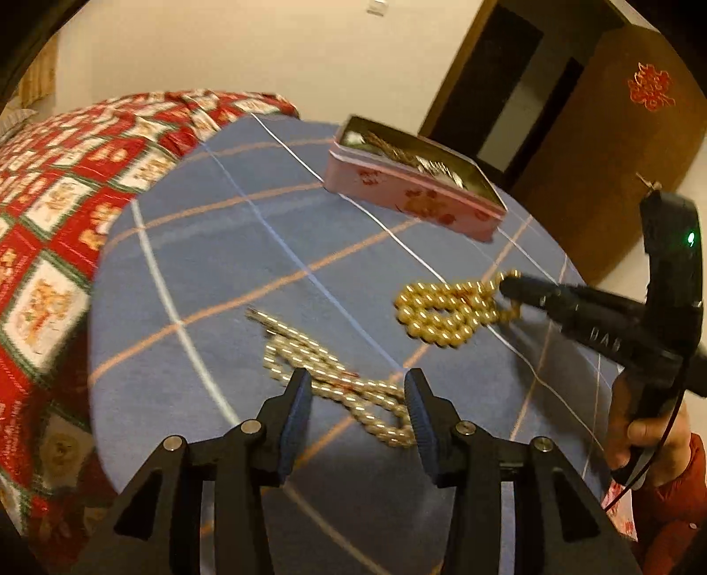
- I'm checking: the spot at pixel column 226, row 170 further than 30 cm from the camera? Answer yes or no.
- no
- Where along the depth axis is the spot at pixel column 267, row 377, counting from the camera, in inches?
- 4.8 in
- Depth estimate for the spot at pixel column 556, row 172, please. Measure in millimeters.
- 1103 mm
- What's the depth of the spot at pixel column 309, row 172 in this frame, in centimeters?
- 25.4 cm
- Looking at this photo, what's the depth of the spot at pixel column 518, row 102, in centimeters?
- 192.0 cm
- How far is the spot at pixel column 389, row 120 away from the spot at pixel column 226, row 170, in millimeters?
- 1294 mm
